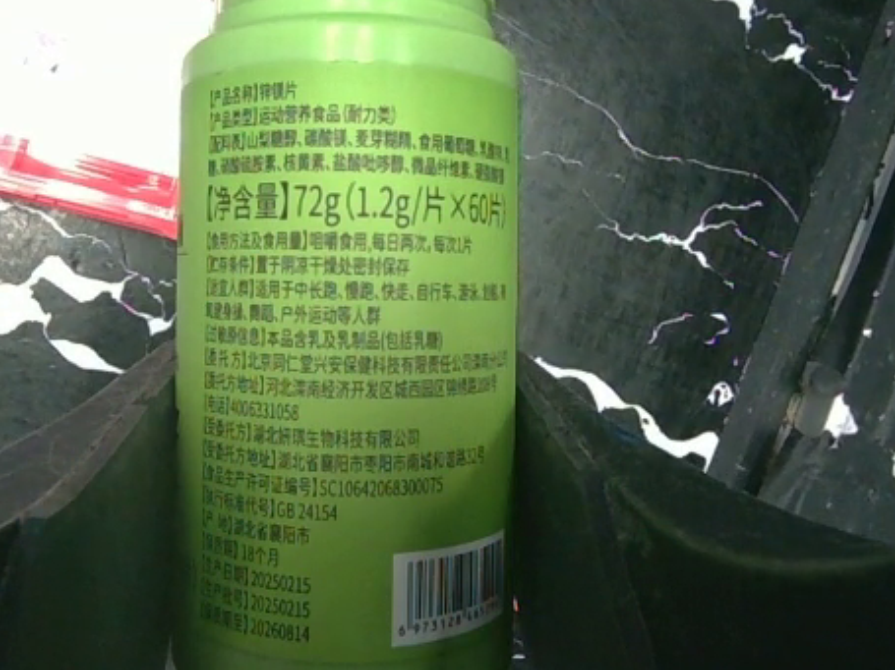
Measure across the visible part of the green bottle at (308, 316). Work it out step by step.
Real size ≈ 4.4 cm
Edges: (180, 315), (514, 320)
Size in the image = √((514 − 180)² + (320 − 315)²) = 334 px
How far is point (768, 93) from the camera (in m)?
0.218
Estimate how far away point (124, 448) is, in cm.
10.0
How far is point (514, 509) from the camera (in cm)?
12.1
